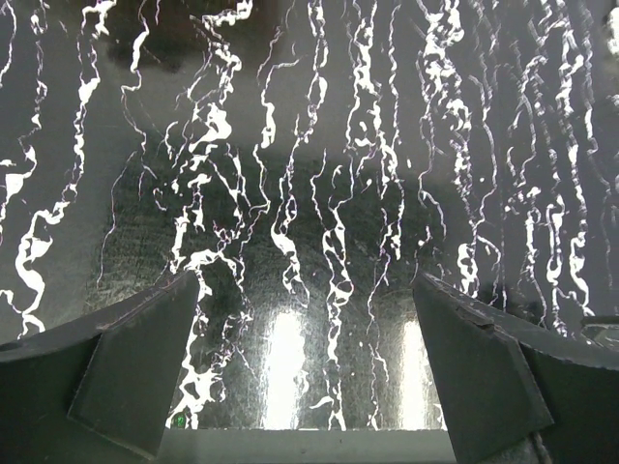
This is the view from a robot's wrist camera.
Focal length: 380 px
**Which would the camera see as farther away: the point at (180, 449) or the point at (514, 157)?**
the point at (514, 157)

**Which is the closer of the two, the point at (8, 162) or the point at (130, 311)?**
the point at (130, 311)

**I need to know which of the point at (143, 333) and the point at (192, 432) is farther from the camera.**
the point at (192, 432)

**What is the true 3D distance from the point at (180, 449) to the point at (514, 157), in centimeters? A rough figure will do.**
50 cm

